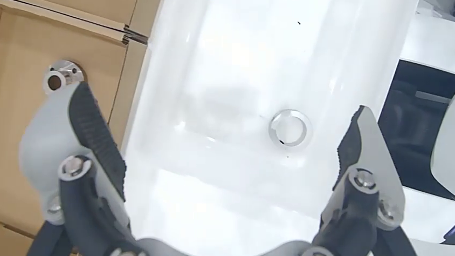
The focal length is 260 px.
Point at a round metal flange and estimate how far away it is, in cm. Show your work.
Position in the image: (62, 73)
Edges: (43, 82), (79, 67)
Apparent span = √((79 − 43)² + (82 − 67)²) = 39 px
Actual span ≈ 4.4 cm
Distance = focal length × actual span / apparent span = 260 × 4.4 / 39 = 29.3 cm
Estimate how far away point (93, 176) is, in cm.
7.6
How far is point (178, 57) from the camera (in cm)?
31.6
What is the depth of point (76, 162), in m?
0.079
